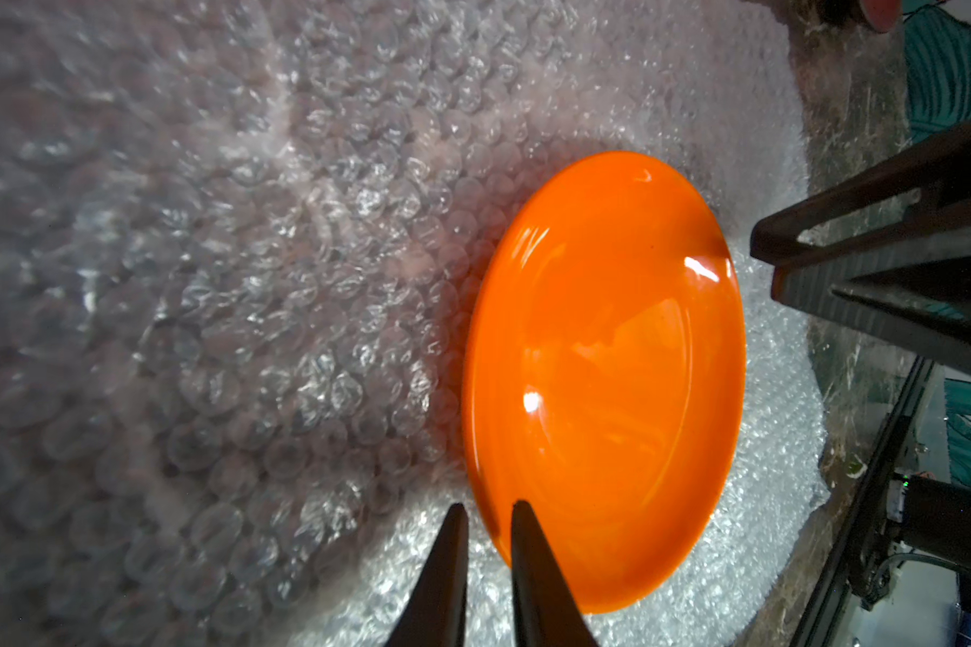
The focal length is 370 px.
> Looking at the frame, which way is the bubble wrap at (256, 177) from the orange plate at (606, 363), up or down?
up
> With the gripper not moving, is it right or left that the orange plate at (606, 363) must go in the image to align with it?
left
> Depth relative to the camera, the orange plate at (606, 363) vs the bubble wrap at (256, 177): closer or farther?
farther
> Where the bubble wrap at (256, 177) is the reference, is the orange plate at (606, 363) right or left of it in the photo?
right
